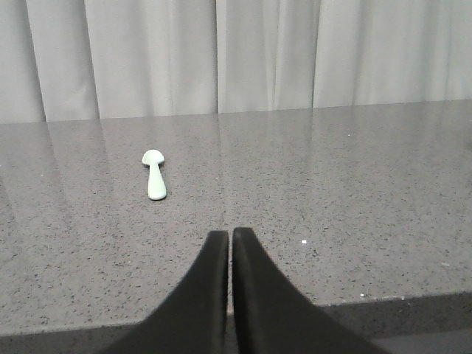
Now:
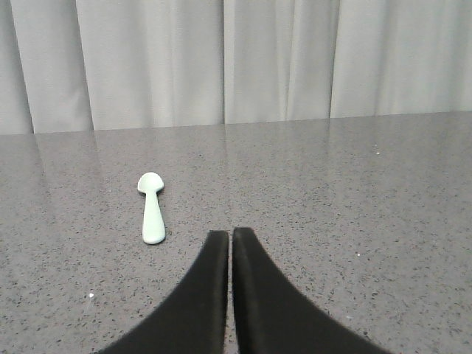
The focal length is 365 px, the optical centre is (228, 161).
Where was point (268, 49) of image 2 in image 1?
[256, 46]
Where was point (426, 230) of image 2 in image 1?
[376, 188]
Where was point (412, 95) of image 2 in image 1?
[387, 87]
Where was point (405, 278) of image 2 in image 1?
[352, 218]
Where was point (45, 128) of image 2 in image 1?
[56, 117]
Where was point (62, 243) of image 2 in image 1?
[83, 200]
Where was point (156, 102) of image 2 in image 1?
[156, 93]
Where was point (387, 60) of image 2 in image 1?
[364, 55]
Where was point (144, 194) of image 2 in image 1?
[148, 166]
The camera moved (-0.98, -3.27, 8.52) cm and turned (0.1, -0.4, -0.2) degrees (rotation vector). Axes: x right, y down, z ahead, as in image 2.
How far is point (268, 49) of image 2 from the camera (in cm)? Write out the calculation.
Match in image 1: (256, 46)
Lens distortion: small
Without the rotation = (256, 46) rotated by (-0.1, 0.4, 0.2) degrees = (259, 47)
Parallax in x = 259 - 268 = -9 px, too small to triangulate
Depth: about 74.8 cm
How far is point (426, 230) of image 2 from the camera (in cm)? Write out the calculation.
Match in image 1: (376, 188)
Lens distortion: small
Without the rotation = (376, 188) rotated by (-0.1, 0.4, 0.2) degrees = (379, 189)
Parallax in x = 379 - 426 = -47 px
Pixels from centre = 379 - 228 = 151 px
Depth = (focal length * move right - pixels from centre * move ahead) / parallax = (365 * (-0.98) - 151 * 8.52) / (-47) = (-357.7 - 1286.52) / (-47) = -1644.22 / (-47) = 35.0 cm
